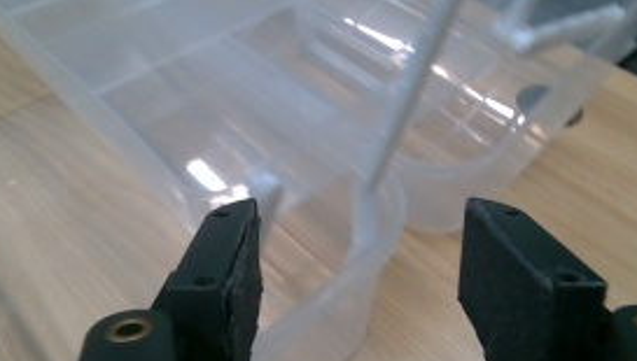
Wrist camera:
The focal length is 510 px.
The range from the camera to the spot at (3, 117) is 15 in.
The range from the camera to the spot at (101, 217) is 12 in.
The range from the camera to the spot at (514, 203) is 13 in.
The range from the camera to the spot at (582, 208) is 12 in.
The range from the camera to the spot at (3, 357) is 10 in.
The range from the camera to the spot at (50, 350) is 10 in.
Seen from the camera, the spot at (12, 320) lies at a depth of 10 in.
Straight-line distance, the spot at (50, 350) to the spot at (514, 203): 11 in.
